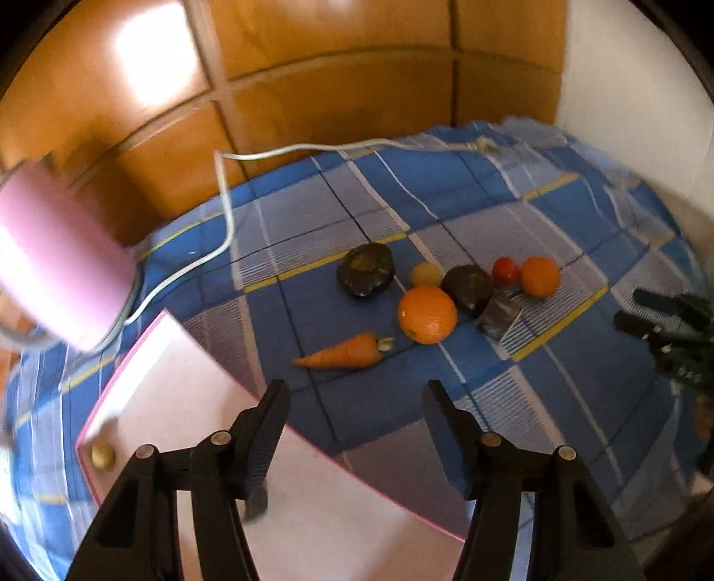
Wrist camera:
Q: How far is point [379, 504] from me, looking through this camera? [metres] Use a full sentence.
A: Point [379, 504] is at a depth of 0.131 metres.
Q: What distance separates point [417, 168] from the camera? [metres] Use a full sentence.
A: The distance between the lens and point [417, 168] is 0.306 metres.
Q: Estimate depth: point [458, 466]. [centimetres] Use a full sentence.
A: Point [458, 466] appears at a camera distance of 6.4 centimetres.
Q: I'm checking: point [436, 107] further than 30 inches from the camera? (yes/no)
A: no
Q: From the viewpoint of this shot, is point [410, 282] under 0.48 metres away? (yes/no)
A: yes
